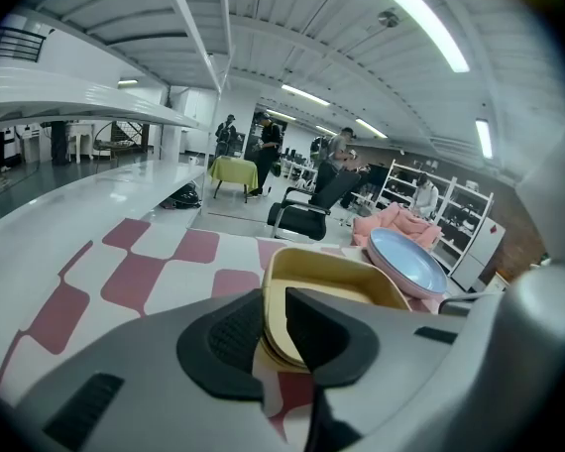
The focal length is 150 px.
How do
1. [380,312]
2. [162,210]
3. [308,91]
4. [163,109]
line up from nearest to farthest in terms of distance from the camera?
[380,312], [163,109], [162,210], [308,91]

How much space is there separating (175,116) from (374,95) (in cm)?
384.1

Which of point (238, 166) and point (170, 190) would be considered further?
point (238, 166)

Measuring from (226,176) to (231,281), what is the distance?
219.7 cm

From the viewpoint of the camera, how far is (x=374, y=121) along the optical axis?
11.634ft

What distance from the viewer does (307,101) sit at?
3729mm

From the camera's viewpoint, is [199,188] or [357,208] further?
[357,208]

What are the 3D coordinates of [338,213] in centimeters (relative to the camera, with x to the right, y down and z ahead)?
(139.5, -30.0, 360.4)

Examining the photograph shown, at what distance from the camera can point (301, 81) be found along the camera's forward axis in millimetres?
2719

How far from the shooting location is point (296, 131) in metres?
4.814

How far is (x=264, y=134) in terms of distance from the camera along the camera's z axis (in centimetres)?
233.4

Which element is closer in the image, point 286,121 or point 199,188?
point 199,188

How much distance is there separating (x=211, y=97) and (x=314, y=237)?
5.202 m

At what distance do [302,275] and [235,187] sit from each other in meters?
3.100

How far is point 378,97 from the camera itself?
7.529ft

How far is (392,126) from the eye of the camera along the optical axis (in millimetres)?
3294

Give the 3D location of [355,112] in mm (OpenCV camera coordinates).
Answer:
(2204, -3302, 3496)

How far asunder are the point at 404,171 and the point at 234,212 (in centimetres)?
488.1

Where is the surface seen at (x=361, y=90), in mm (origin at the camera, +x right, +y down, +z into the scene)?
(1767, -2890, 2318)

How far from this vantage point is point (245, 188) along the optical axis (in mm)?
2431

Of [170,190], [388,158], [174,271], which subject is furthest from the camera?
[388,158]

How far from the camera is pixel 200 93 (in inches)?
126.06
